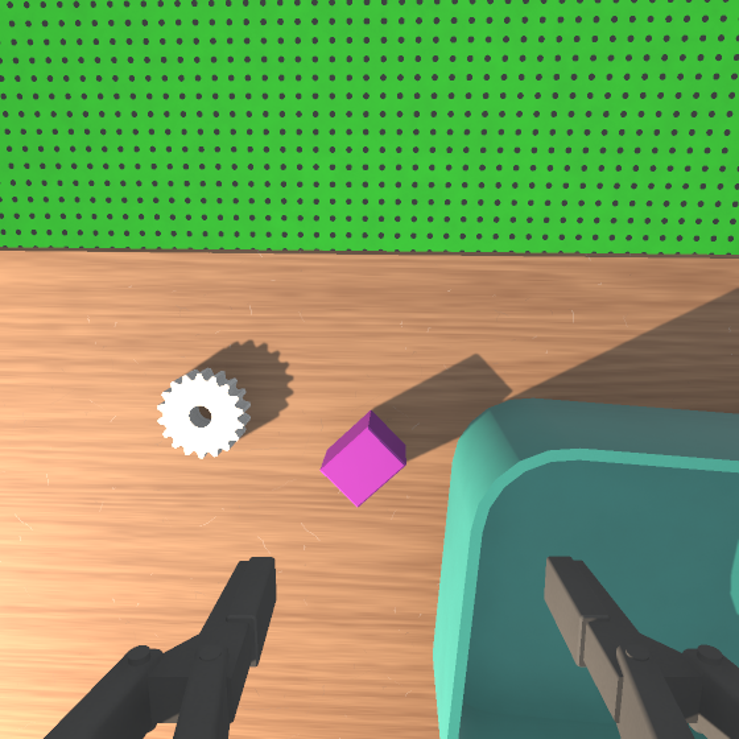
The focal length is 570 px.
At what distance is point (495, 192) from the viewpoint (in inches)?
44.54

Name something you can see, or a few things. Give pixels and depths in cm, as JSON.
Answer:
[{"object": "block", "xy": [364, 458], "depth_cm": 29.0}, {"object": "gear", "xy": [190, 417], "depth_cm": 31.0}, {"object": "bin", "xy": [597, 520], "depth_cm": 32.2}]

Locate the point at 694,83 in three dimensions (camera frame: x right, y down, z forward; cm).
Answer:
(61.2, -53.8, 107.6)

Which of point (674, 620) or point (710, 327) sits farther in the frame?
point (674, 620)

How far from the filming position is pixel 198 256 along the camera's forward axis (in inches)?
12.05

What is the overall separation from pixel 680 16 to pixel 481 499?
1200 mm

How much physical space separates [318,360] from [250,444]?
6.3 cm

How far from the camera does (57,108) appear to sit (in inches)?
44.82

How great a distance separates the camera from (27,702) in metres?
0.369

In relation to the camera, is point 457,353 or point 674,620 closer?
point 457,353

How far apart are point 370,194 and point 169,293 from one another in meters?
0.895

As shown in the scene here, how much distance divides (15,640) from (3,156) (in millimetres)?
1132

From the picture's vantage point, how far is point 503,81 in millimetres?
1090

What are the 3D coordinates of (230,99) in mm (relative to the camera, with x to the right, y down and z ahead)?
(-273, -529, 1120)

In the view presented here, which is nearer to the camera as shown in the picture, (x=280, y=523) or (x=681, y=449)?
(x=681, y=449)

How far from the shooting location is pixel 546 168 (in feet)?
3.668

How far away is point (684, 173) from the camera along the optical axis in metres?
1.108

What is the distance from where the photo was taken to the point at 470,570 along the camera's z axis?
24.6cm
